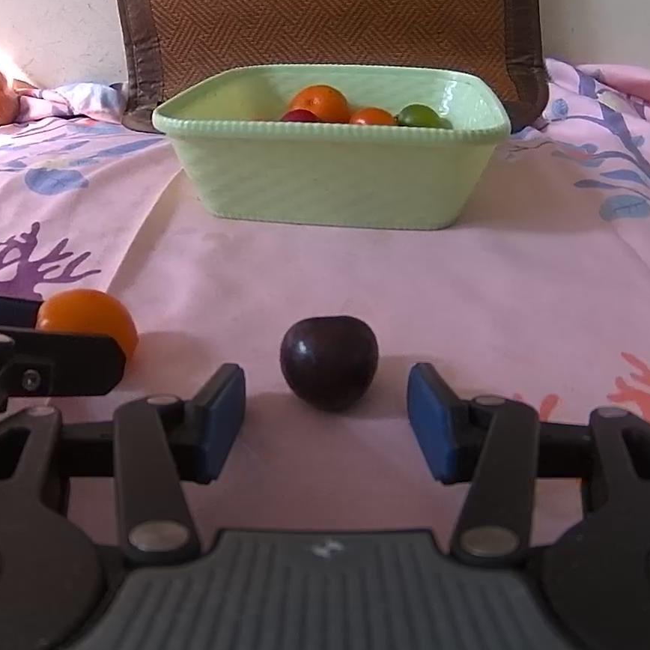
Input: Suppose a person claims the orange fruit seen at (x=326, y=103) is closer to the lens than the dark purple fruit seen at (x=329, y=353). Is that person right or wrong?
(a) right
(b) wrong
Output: b
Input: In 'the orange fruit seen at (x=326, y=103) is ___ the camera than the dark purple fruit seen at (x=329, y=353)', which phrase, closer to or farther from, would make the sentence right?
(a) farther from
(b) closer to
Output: a
